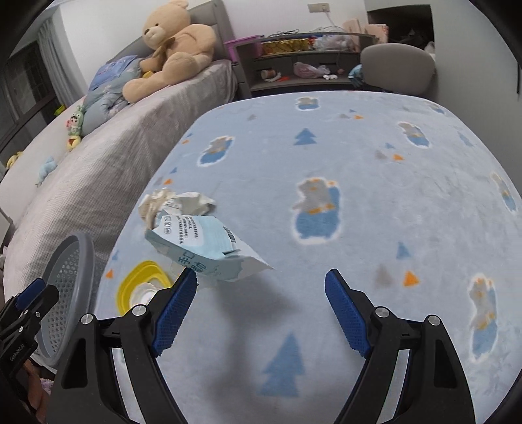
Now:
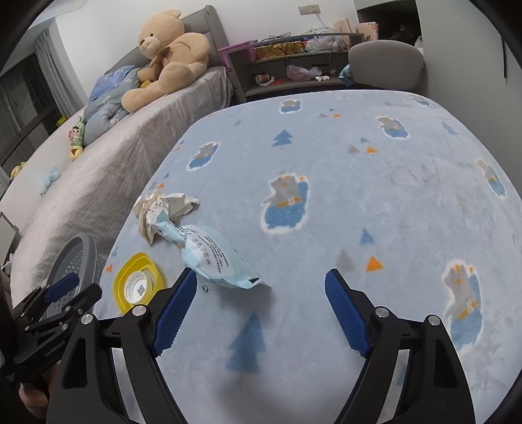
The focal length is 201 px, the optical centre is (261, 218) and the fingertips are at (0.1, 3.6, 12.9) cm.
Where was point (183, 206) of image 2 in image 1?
[198, 207]
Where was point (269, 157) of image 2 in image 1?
[292, 157]
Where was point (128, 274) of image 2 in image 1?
[133, 285]
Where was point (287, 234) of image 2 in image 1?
[322, 246]
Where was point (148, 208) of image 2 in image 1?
[157, 209]
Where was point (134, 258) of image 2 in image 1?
[141, 266]
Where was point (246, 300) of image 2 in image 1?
[274, 313]
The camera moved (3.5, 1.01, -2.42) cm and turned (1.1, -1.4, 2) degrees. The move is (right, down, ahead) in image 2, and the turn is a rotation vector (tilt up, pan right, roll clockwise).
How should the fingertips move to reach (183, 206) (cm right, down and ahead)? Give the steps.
Match in image 1: (198, 207)
Lens distortion: too large to triangulate
Depth ≈ 25.1 cm
Right of the camera ≈ -10.3 cm
Down from the camera ≈ -1.6 cm
From the fingertips = (right, down, depth) - fingertips = (-10.3, -1.6, 25.1) - (0.1, 3.6, 12.9) = (-10.4, -5.2, 12.2) cm
Between the fingers? no
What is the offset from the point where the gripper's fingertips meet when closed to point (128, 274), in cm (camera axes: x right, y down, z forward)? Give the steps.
Match in image 1: (133, 285)
Lens distortion: noticeable, but triangulation still works here
Corrected for the turn = (133, 285) rotated by (-1.1, 1.4, -2) degrees = (141, 293)
Parallax in y = 293 - 274 = 19 px
Pixels from centre = 293 - 218 = 75 px
Depth = (focal length × move down - pixels from centre × move ahead) / parallax = (201 × 1.01 - 75 × (-2.42)) / 19 = (203.01 - (-181.5)) / 19 = 384.51 / 19 = 20.2 cm
Right of the camera ≈ -16.6 cm
Down from the camera ≈ 7.0 cm
From the fingertips = (right, down, depth) - fingertips = (-16.6, 7.0, 20.2) - (0.1, 3.6, 12.9) = (-16.7, 3.4, 7.3) cm
Between the fingers? no
